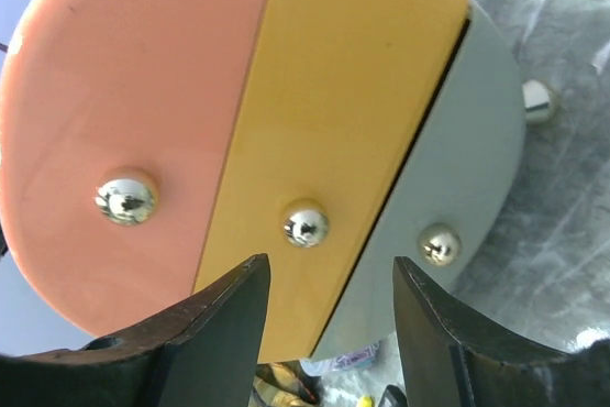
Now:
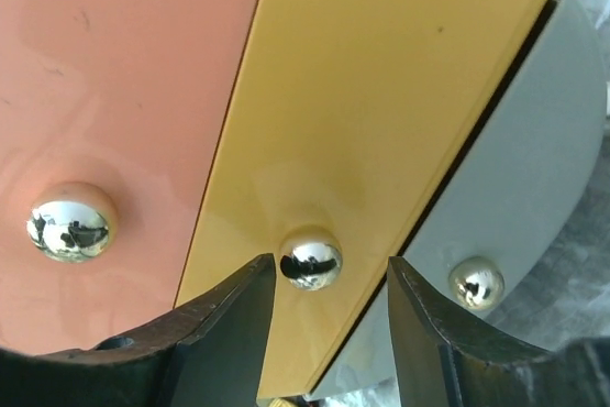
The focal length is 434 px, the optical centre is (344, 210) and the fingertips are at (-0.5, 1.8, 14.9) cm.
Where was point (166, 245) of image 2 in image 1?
[194, 215]
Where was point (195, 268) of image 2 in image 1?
[216, 235]
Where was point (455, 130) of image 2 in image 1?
[408, 118]
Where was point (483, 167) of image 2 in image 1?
[433, 148]
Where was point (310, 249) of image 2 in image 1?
[304, 216]
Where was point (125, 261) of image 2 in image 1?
[166, 224]
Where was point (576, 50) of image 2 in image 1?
[491, 54]
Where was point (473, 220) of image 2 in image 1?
[430, 191]
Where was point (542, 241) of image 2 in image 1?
[490, 209]
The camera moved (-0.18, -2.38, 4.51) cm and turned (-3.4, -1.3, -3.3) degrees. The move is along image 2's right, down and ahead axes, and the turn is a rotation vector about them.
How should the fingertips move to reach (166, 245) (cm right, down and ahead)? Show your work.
In image 1: (194, 215)
Lens distortion: small
With the camera's turn undone = (194, 215) rotated by (3.4, 1.3, 3.3) degrees = (205, 181)
Disparity in y = 181 − 245 = -64 px
Pixels from centre = 181 − 210 = -29 px
Depth = (focal length × move down − pixels from centre × move ahead) ÷ disparity = (434 × (-2.38) − (-29) × 4.51) ÷ (-64) = (-1032.92 − (-130.79)) ÷ (-64) = -902.13 ÷ (-64) = 14.1 cm
Right of the camera = (x − centre x) × depth ÷ focal length = (166 − 344) × 14.1 ÷ 434 = -5.8 cm
Down from the camera = (y − centre y) × depth ÷ focal length = (245 − 210) × 14.1 ÷ 434 = 1.1 cm
Offset = (right, down, depth) − fingertips = (-5.8, 1.1, 14.1) − (-0.5, 1.8, 14.9) = (-5.3, -0.7, -0.8) cm
If I closed now, would that point be between the fingertips? no
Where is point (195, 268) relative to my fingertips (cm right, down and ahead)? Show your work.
In image 1: (216, 235)
Lens distortion: small
With the camera's turn undone = (216, 235) rotated by (3.4, 1.3, 3.3) degrees = (226, 202)
Disparity in y = 202 − 268 = -66 px
Pixels from centre = 202 − 210 = -8 px
Depth = (focal length × move down − pixels from centre × move ahead) ÷ disparity = (434 × (-2.38) − (-8) × 4.51) ÷ (-66) = (-1032.92 − (-36.08)) ÷ (-66) = -996.84 ÷ (-66) = 15.1 cm
Right of the camera = (x − centre x) × depth ÷ focal length = (195 − 344) × 15.1 ÷ 434 = -5.2 cm
Down from the camera = (y − centre y) × depth ÷ focal length = (268 − 210) × 15.1 ÷ 434 = 2.0 cm
Offset = (right, down, depth) − fingertips = (-5.2, 2.0, 15.1) − (-0.5, 1.8, 14.9) = (-4.7, 0.2, 0.2) cm
If I closed now, would that point be between the fingertips? maybe
